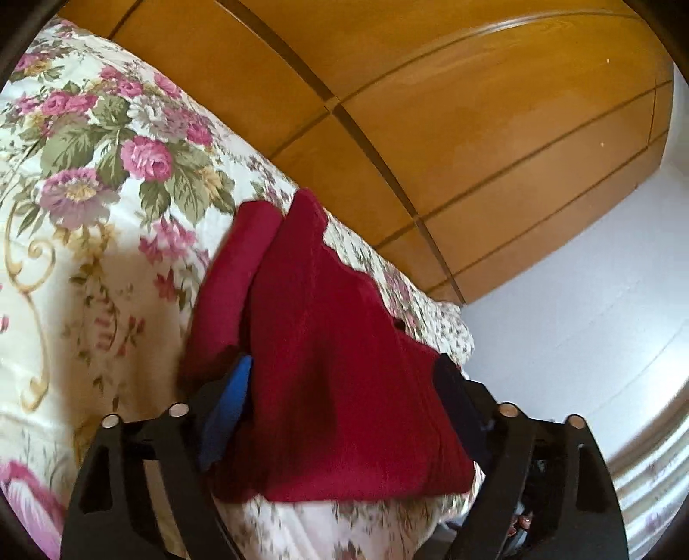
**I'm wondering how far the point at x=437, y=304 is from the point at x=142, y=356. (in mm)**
1077mm

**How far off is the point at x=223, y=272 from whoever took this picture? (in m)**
0.16m

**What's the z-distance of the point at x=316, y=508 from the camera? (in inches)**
5in

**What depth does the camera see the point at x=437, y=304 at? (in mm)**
1059mm

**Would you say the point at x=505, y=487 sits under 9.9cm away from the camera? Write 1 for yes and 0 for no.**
1

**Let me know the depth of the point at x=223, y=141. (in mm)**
276mm

